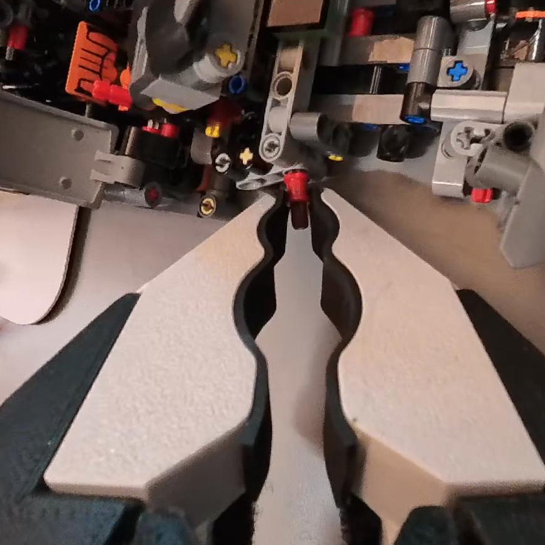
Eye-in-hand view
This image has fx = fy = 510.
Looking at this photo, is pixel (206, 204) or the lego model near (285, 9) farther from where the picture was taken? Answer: pixel (206, 204)
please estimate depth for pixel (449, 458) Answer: about 6.6 centimeters
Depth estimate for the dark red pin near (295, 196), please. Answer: about 13.3 centimeters
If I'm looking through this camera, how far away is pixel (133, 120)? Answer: about 15.9 centimeters
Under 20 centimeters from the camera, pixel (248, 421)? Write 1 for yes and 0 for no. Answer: 1
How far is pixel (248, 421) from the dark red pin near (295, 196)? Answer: about 7.4 centimeters
